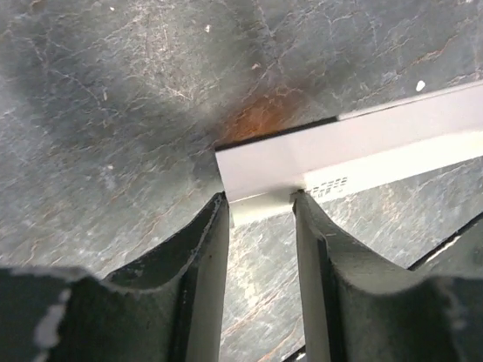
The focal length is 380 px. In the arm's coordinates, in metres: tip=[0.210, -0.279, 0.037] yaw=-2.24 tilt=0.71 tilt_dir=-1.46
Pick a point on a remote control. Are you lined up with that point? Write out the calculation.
Remote control: at (407, 131)
Where the gripper would land if it went straight down: (262, 202)
Gap right in the picture ≈ 0.056 m
Gap up in the picture ≈ 0.025 m
Picture right, in the arm's axes = (cos(yaw), sin(yaw)) = (cos(-2.24), sin(-2.24)) = (-0.620, -0.784)
Picture up, in the arm's axes = (-sin(yaw), cos(yaw)) = (0.784, -0.620)
Move = gap right × picture right + gap up × picture up = 0.056 × (-0.620, -0.784) + 0.025 × (0.784, -0.620) = (-0.015, -0.059) m
Goal = tip + move = (0.210, -0.279) + (-0.015, -0.059) = (0.195, -0.338) m
Distance to move = √((-0.015)² + (-0.059)²) = 0.061 m
Lined up (within 0.02 m)? 0.061 ≥ 0.02, so no
